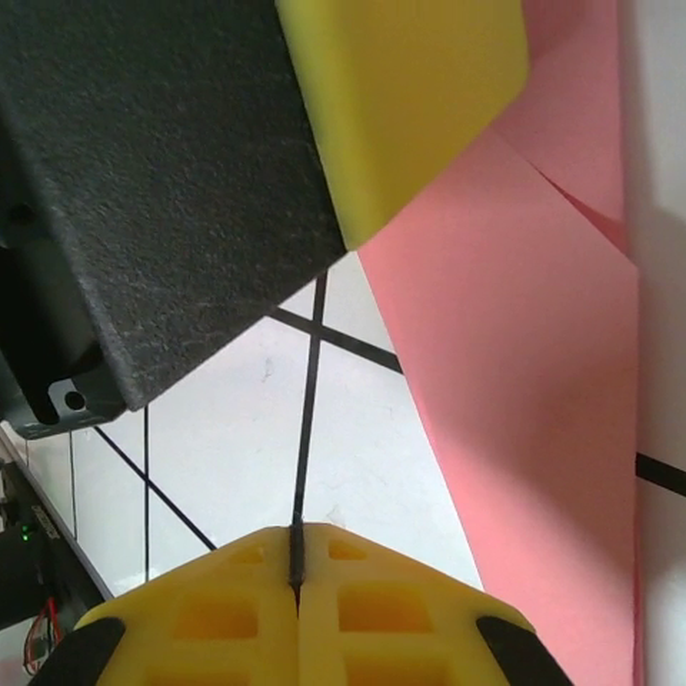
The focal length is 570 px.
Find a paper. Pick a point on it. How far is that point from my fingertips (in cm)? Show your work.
Where the fingertips would meet: pixel (297, 557), depth ≈ 9.3 cm
Paper: pixel (529, 372), depth ≈ 10.6 cm
Forward = object depth - fingertip depth = 10.6 - 9.3 = 1.3 cm
Right of the fingertips ≈ 4.4 cm
Down from the fingertips ≈ -3.0 cm
Total distance = √(forward² + right² + down²) = √(1.3² + 4.4² + (-3.0)²) = 5.5 cm
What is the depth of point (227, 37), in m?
0.06
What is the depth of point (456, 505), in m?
0.12
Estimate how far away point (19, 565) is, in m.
0.37
